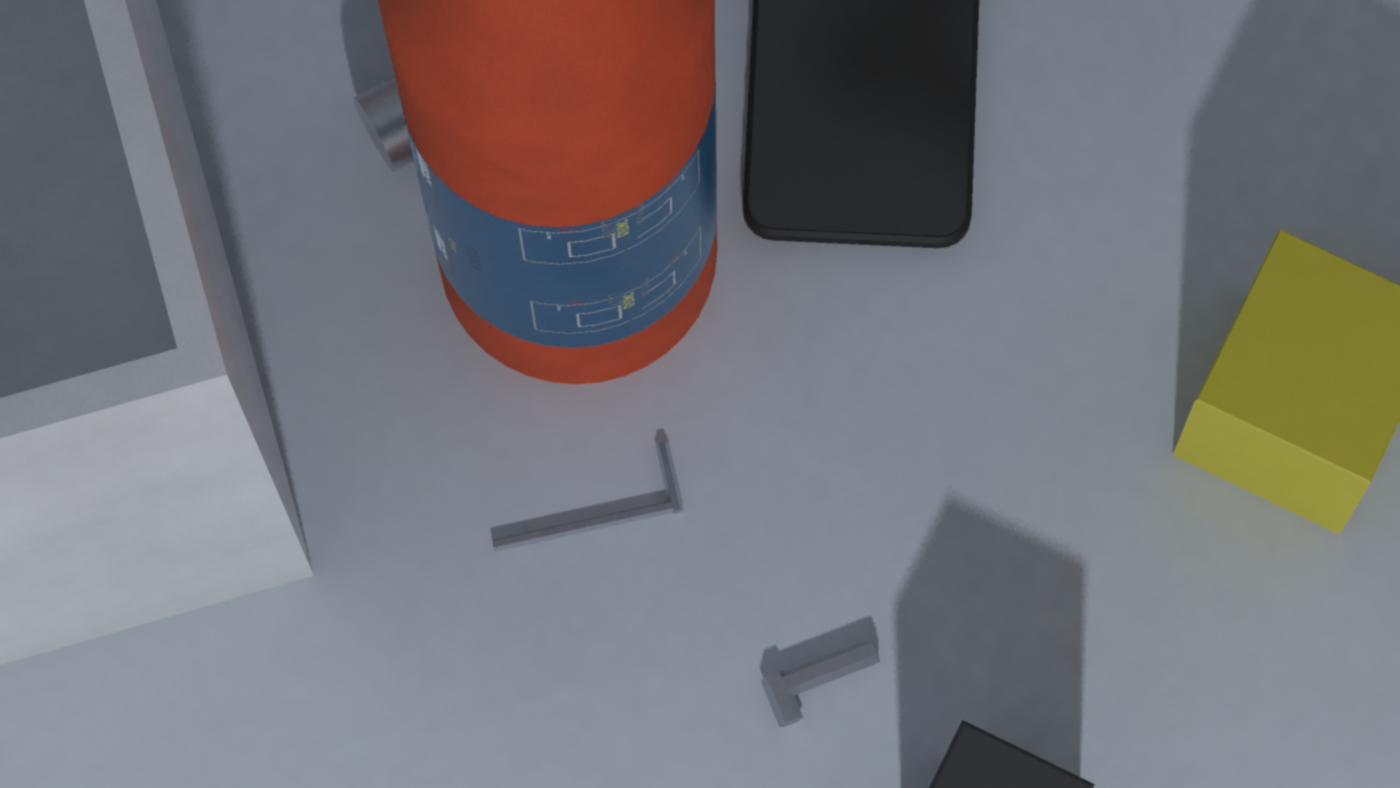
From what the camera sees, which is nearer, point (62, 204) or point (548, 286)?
point (548, 286)

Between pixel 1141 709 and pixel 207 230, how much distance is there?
0.318 metres

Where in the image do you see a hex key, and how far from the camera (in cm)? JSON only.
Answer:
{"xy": [609, 518], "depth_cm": 122.7}

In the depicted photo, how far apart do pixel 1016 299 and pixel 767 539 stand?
110mm

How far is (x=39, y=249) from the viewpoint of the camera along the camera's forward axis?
1253 millimetres

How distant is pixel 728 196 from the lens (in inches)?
49.60

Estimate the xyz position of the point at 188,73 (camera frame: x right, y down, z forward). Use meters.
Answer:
(-0.164, -0.103, 1.273)

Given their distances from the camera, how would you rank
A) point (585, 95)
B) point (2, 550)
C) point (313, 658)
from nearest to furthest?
point (585, 95)
point (2, 550)
point (313, 658)

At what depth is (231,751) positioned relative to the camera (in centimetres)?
121.2

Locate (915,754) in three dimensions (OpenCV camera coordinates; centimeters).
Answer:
(6.6, 11.0, 121.0)

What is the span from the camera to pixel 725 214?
1.258 m

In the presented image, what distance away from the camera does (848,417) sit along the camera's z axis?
1239 millimetres

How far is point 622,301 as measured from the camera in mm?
1170

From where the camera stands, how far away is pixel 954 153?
125.4 centimetres

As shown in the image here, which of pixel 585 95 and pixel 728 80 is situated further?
pixel 728 80

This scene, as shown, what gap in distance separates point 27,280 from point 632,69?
31.0 cm

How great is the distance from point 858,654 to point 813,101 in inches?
7.05

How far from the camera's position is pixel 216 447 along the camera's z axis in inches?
42.19
